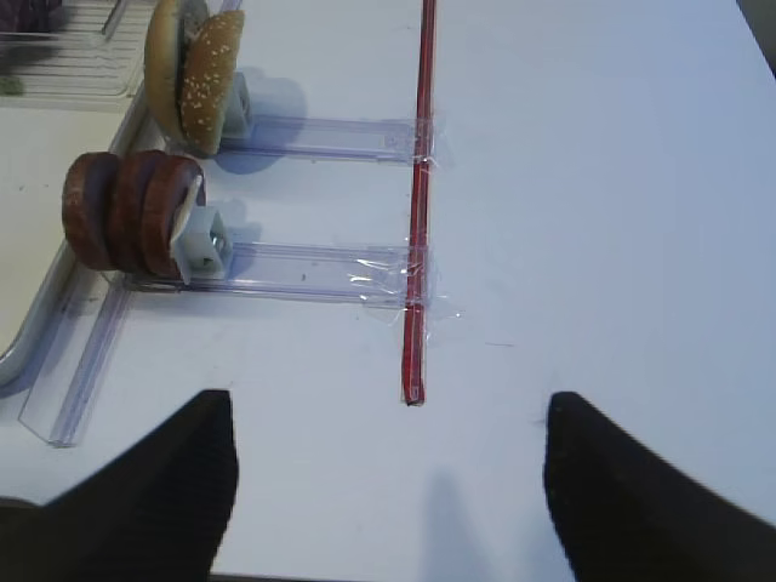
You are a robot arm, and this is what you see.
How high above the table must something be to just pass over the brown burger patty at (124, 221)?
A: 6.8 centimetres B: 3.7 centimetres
A
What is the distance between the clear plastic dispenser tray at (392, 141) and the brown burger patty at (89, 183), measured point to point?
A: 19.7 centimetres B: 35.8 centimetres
A
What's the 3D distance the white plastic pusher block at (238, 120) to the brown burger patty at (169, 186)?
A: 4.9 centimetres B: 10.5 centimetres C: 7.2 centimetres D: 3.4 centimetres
B
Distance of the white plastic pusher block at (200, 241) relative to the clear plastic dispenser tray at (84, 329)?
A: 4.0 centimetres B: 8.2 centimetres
B
